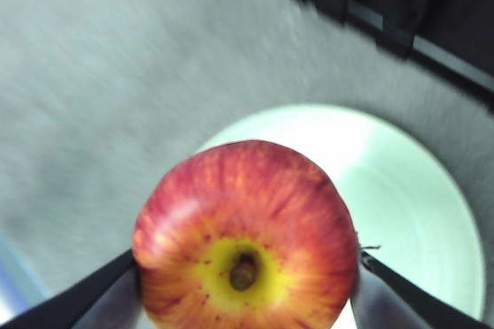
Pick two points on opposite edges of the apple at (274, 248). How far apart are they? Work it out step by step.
Real size ≈ 6.2 cm
Endpoints: (140, 275), (356, 233)
Apparent size = √((356 − 140)² + (275 − 233)²) = 220 px
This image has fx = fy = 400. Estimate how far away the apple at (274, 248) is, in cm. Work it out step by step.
Distance = focal length × real size ÷ apparent size = 400 × 6.2 ÷ 220 = 11.3 cm
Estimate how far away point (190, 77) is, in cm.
32.0
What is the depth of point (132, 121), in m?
0.33
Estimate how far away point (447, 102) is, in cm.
25.9
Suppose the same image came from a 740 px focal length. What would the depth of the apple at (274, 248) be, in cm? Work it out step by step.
Distance = focal length × real size ÷ apparent size = 740 × 6.2 ÷ 220 = 20.9 cm
